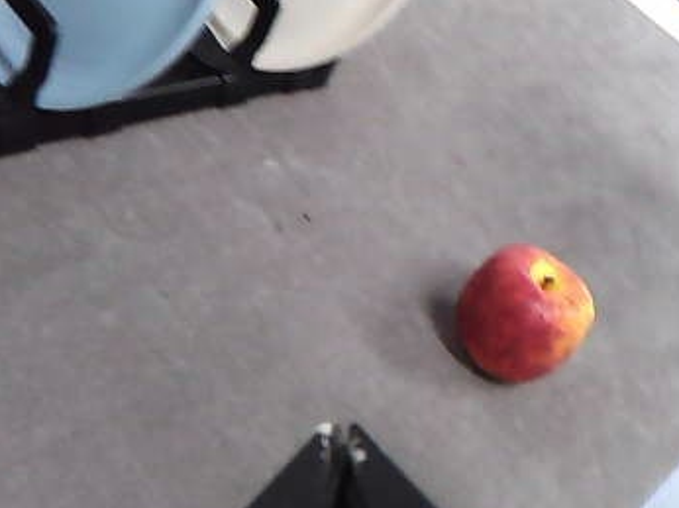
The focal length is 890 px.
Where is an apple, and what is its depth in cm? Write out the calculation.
Pixel: (524, 308)
Edge pixels: (474, 362), (568, 268)
Size in pixels = √((568 - 474)² + (362 - 268)²) = 133 px
True size ≈ 7.4 cm
Distance from the camera = focal length × true size / size in pixels = 890 × 7.4 / 133 = 49.5 cm
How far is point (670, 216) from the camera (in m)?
0.71
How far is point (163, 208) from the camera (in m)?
0.50
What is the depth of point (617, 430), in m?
0.53
